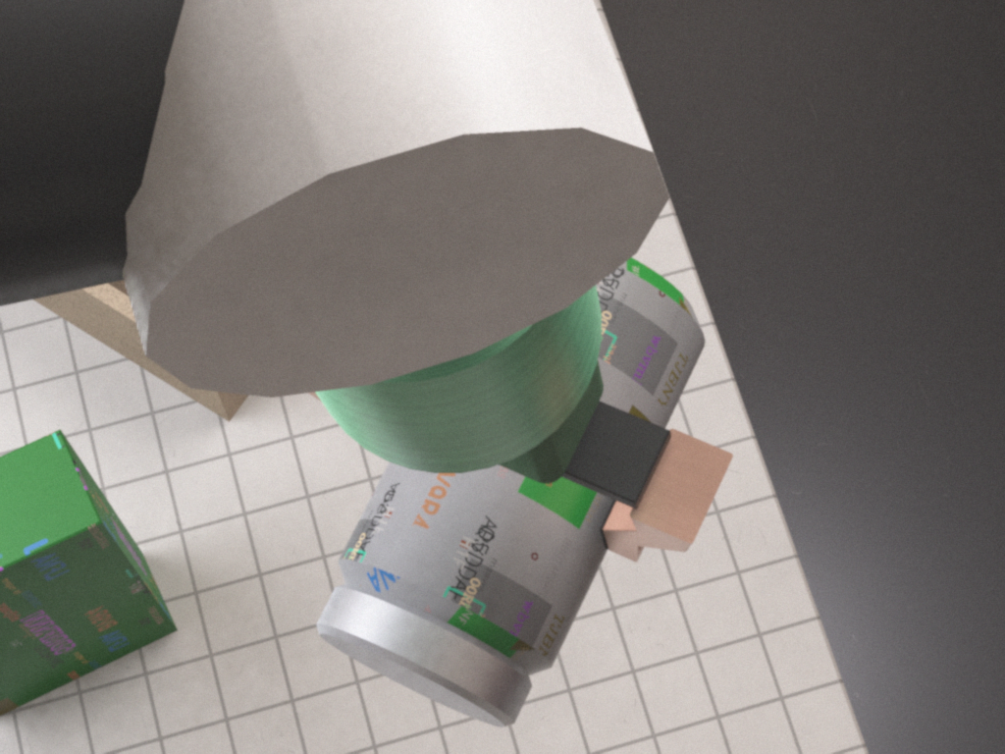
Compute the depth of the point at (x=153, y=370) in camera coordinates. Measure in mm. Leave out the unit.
895
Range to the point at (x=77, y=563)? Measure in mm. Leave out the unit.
717
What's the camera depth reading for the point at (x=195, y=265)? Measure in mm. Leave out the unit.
252
